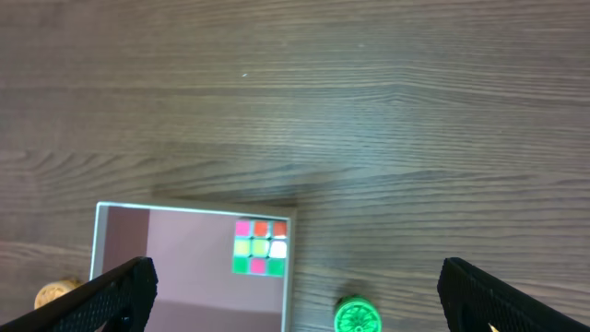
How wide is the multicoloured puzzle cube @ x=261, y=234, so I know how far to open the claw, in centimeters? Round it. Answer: Just about 5 cm.
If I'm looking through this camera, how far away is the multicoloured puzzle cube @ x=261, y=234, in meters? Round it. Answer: The camera is 0.31 m from the multicoloured puzzle cube @ x=261, y=234.
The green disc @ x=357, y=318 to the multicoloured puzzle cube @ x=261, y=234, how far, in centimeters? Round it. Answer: That's roughly 14 cm.
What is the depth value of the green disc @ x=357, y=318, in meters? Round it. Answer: It's 0.33 m away.
